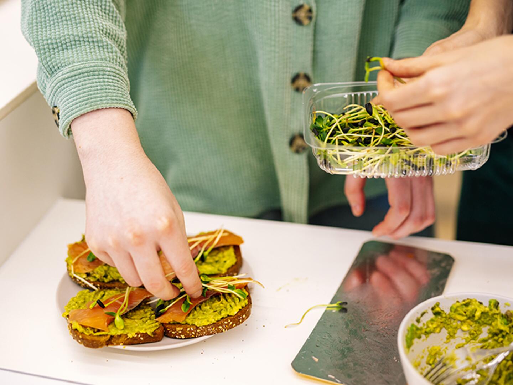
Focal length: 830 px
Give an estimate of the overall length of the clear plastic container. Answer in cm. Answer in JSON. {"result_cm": 19.1}
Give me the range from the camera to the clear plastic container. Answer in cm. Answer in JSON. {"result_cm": 85.5}
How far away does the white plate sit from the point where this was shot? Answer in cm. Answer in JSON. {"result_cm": 86.1}
